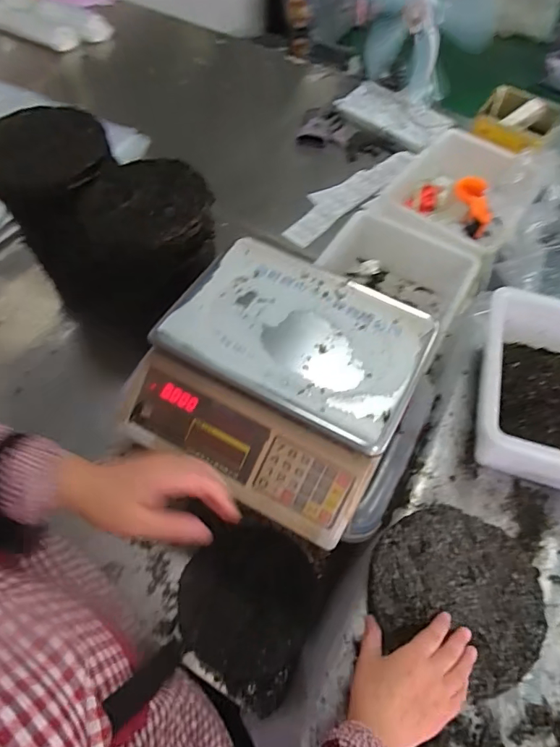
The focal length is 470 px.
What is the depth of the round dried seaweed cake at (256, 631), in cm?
68.9
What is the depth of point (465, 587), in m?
0.55
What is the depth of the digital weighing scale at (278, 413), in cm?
62.5
